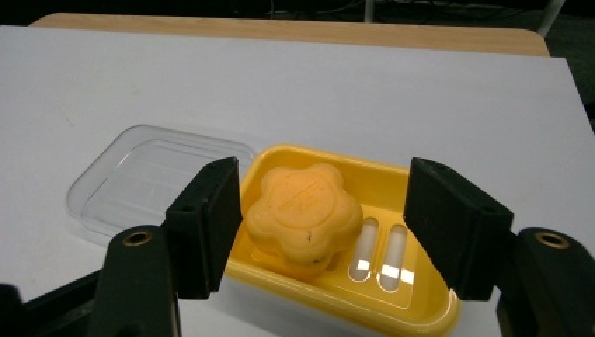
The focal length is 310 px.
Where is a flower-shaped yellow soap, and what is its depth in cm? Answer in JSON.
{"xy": [302, 221], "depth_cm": 15.7}
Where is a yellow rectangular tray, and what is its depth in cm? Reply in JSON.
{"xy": [414, 311], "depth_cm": 15.9}
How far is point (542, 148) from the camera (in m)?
0.227
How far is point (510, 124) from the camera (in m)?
0.245
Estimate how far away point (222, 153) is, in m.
0.257
